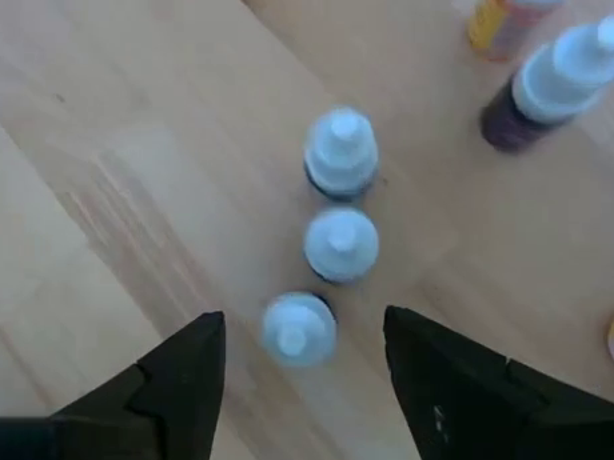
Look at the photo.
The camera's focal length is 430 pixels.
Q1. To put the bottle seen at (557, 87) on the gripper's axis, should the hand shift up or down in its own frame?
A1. Move the gripper up.

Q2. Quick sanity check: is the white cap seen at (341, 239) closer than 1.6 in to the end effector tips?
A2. Yes.

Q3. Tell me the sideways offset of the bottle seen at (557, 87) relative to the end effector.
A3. I'd say 2.2 in to the right.

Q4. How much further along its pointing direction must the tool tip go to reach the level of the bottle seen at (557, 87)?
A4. Roughly 0.2 in.

